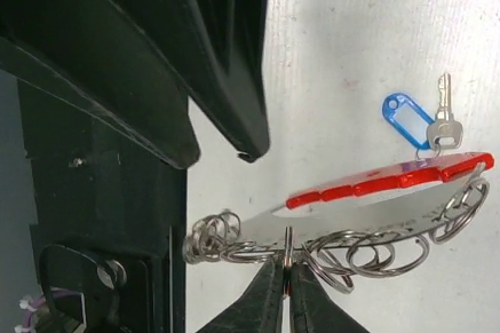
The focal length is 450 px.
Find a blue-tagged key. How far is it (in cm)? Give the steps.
Position in the image: (403, 113)
Edge pixels: (386, 97), (426, 135)
Size in the image = sqrt((426 - 386)**2 + (135 - 97)**2) = 55 px
Actual size ~ 4.0 cm
Distance from the camera = focal length * actual size / size in the image = 450 * 4.0 / 55 = 32.7 cm
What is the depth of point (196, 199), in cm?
38.2
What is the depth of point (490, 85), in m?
0.308
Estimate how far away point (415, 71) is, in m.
0.315
